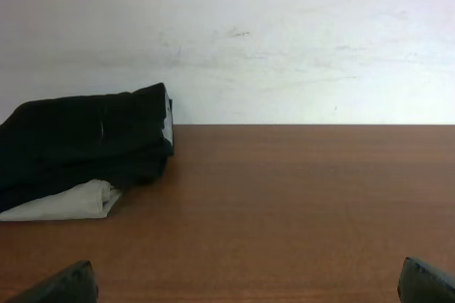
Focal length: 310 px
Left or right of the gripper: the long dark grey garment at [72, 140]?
left
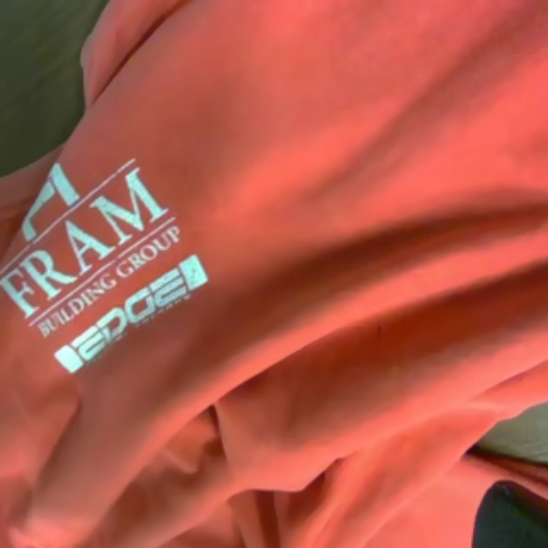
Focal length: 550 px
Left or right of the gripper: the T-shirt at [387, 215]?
right
